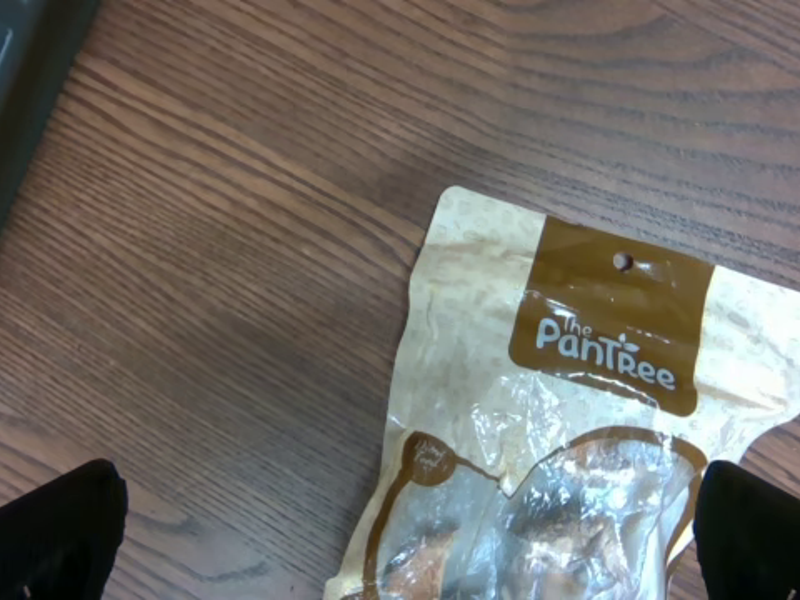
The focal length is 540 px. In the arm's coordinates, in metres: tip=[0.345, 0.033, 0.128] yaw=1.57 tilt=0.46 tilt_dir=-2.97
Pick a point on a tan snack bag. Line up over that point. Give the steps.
Tan snack bag: pixel (605, 359)
Going straight down, the gripper lands at: (424, 386)
Offset right in the image ≈ 0.067 m
Offset up in the image ≈ 0.013 m
Image right, in the arm's axes = (cos(yaw), sin(yaw)) = (cos(1.57), sin(1.57)) = (0.001, 1.000)
Image up, in the arm's axes = (-sin(yaw), cos(yaw)) = (-1.000, 0.001)
Move = offset right * image right + offset up * image up = 0.067 * (0.001, 1.000) + 0.013 * (-1.000, 0.001) = (-0.013, 0.067) m
Goal = tip + move = (0.345, 0.033) + (-0.013, 0.067) = (0.332, 0.100) m
Length of the move = sqrt((-0.013)^2 + 0.067^2) = 0.068 m
Already lined up (within 0.02 m)? 0.068 >= 0.02, so no
